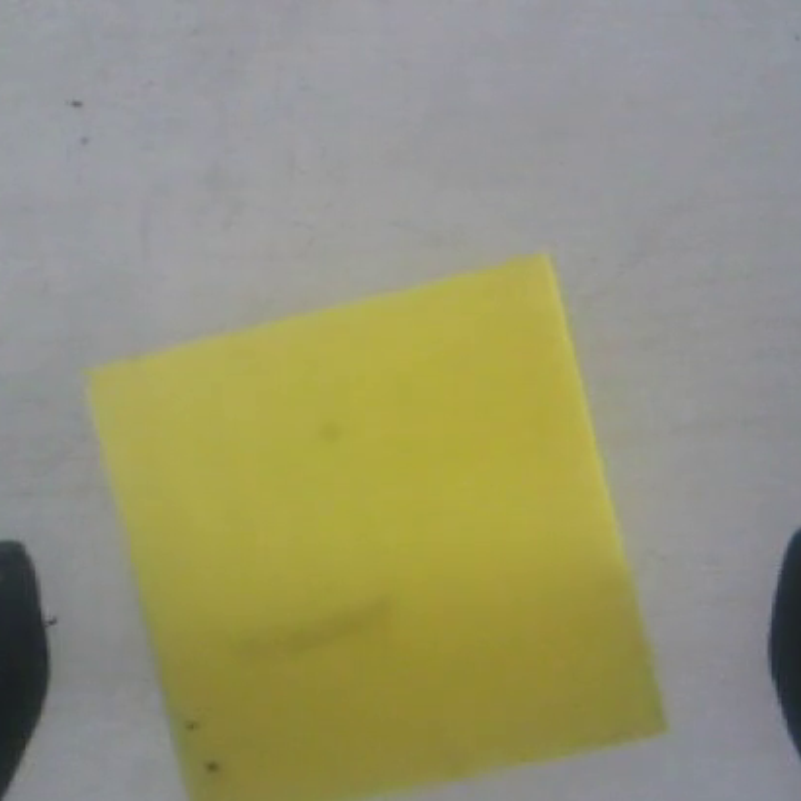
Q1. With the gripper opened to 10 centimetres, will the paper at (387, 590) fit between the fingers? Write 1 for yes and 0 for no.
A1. 1

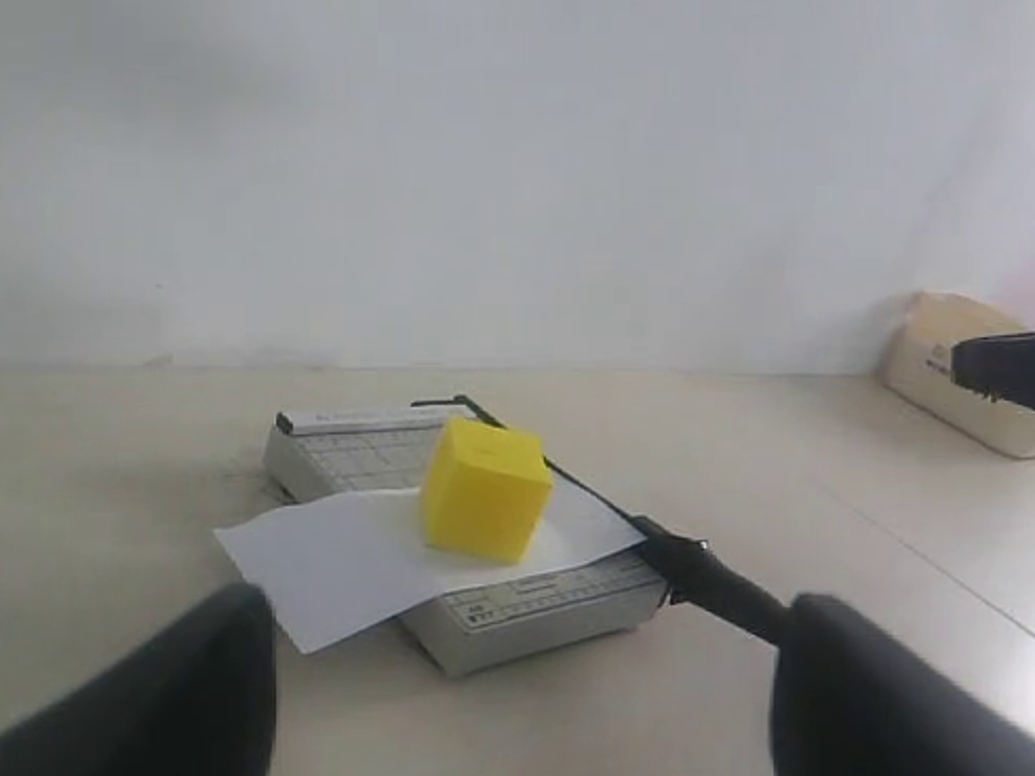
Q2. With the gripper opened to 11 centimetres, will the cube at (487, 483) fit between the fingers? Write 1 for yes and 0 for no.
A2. 1

